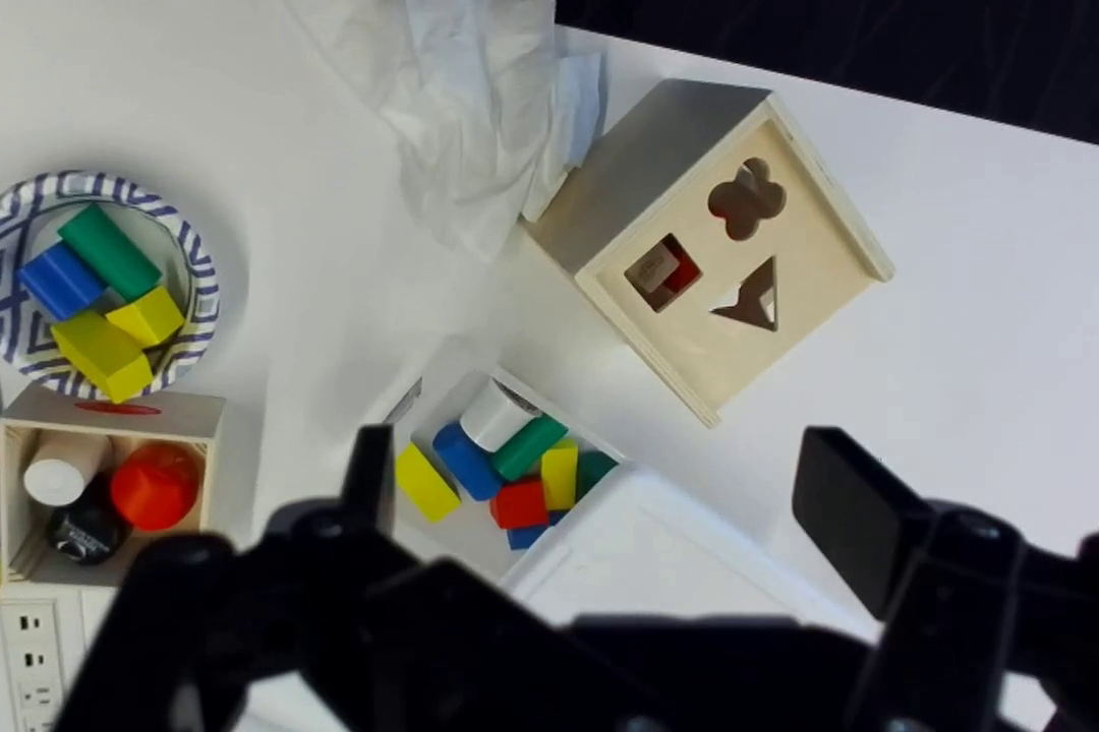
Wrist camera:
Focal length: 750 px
[request] If the robot turns its camera a little to the left, does the wooden shape box at (717, 268) move toward the middle of the view?
[reply] no
[request] Would the centre of the photo get closer to the wooden shape box at (717, 268) if the wooden shape box at (717, 268) were nudged slightly rightward?
[reply] no
